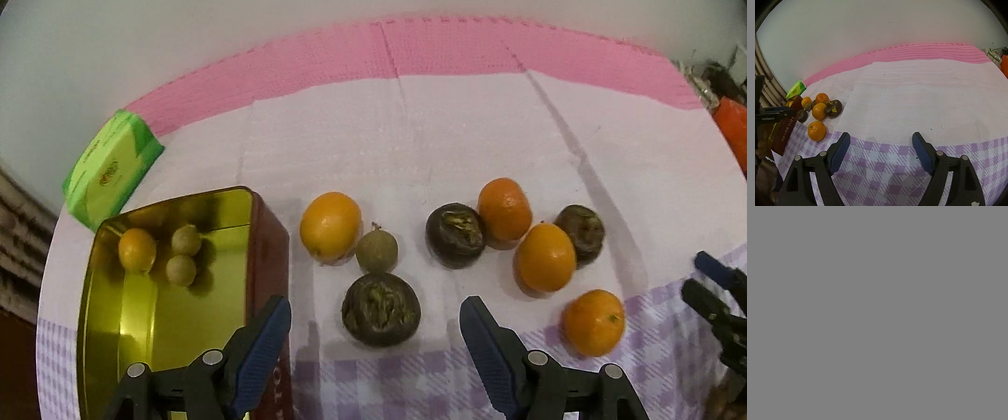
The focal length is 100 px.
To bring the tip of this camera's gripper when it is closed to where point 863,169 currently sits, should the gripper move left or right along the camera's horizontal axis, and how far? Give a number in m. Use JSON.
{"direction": "left", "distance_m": 0.024}

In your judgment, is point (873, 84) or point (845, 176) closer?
point (845, 176)

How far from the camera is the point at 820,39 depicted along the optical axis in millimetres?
356

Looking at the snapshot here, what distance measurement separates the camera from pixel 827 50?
0.413m

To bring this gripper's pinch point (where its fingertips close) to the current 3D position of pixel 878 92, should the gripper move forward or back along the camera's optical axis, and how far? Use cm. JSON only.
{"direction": "forward", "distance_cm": 6.4}

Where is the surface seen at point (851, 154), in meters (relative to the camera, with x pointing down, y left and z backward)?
(0.068, 0.044, -0.127)

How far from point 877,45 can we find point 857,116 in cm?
36.2

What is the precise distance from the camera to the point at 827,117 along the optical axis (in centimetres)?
20.0

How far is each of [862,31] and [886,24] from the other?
0.365 ft

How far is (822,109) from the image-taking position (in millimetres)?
188

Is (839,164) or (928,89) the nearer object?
(839,164)

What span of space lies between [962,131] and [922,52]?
0.888ft

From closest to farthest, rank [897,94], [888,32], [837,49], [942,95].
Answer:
1. [942,95]
2. [897,94]
3. [888,32]
4. [837,49]

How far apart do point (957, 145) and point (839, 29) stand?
557 millimetres

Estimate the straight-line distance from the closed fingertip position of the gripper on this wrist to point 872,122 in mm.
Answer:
31

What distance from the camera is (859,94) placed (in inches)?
7.68

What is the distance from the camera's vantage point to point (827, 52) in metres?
0.425

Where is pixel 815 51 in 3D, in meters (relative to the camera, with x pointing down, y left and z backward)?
(-0.341, 0.393, -0.416)

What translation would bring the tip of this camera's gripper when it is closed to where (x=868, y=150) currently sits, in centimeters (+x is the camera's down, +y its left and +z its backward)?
(2.2, 1.9, 0.4)

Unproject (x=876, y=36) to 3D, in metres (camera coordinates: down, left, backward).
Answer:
(-0.309, 0.019, -0.339)

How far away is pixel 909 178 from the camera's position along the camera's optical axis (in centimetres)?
8.7

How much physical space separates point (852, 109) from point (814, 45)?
0.543 meters

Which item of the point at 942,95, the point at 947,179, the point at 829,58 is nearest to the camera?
the point at 947,179

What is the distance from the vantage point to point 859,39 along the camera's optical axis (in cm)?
35.8

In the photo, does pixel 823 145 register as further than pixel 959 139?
Yes

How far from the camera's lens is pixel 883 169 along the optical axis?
0.103m

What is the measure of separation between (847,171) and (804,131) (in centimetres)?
17.9
